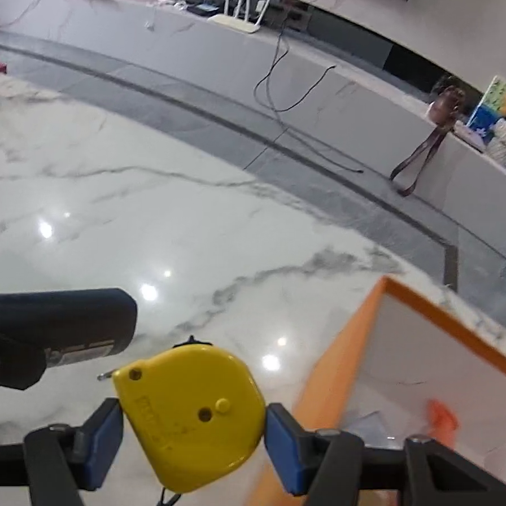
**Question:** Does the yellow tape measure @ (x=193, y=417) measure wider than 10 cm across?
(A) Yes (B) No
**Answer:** B

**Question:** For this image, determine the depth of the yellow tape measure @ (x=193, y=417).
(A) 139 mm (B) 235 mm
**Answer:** A

